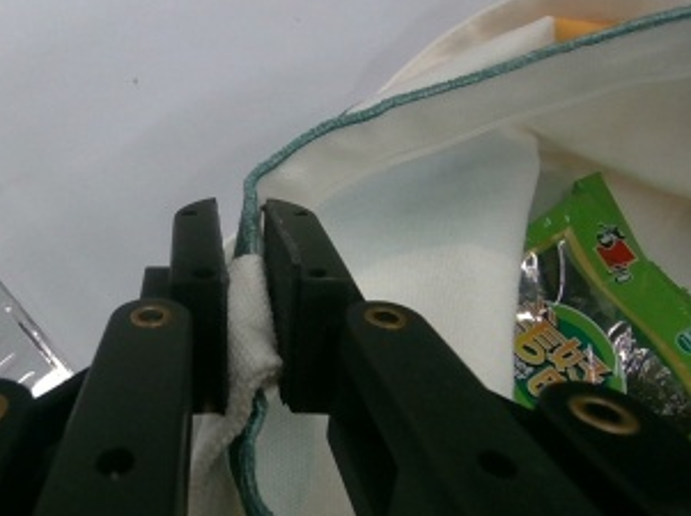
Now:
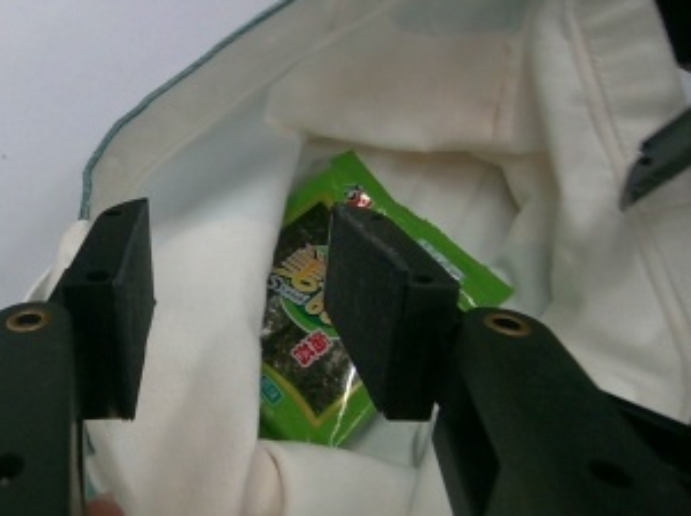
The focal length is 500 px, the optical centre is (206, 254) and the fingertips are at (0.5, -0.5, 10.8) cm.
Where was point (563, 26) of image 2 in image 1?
out of view
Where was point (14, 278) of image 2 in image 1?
[136, 251]
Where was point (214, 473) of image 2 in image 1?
out of view
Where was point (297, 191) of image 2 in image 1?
[531, 219]
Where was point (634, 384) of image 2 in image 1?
out of view
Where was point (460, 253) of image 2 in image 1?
out of view
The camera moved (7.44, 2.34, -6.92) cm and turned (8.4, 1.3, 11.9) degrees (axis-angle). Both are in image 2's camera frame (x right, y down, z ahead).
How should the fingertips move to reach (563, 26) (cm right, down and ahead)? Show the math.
Same point in image 1: out of view, so can't triangulate
Depth by eye ≈ 23.5 cm
Right of the camera ≈ 17.0 cm
Down from the camera ≈ -10.9 cm
Offset = (right, down, depth) - fingertips = (17.0, -10.9, 23.5) - (0.5, -0.5, 10.8) = (16.5, -10.4, 12.7) cm
Between the fingers? no
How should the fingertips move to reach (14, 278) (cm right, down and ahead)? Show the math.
Same point in image 1: (136, 251)
Lens distortion: small
With the camera's turn undone = (136, 251) rotated by (-8.4, -1.3, -11.9) degrees = (132, 340)
Shift in x = 132 - 14 = 118 px
Pixels from centre = 132 - 206 = -74 px
Depth = (focal length * move right - pixels from centre * move ahead) / shift = (500 * 7.44 - (-74) * (-6.92)) / 118 = (3720 - 512.08) / 118 = 3207.92 / 118 = 27.2 cm
Right of the camera = (x - centre x) * depth / focal length = (14 - 206) * 27.2 / 500 = -10.4 cm
Down from the camera = (y - centre y) * depth / focal length = (278 - 254) * 27.2 / 500 = 1.3 cm
Offset = (right, down, depth) - fingertips = (-10.4, 1.3, 27.2) - (0.5, -0.5, 10.8) = (-10.9, 1.8, 16.4) cm
Between the fingers? no
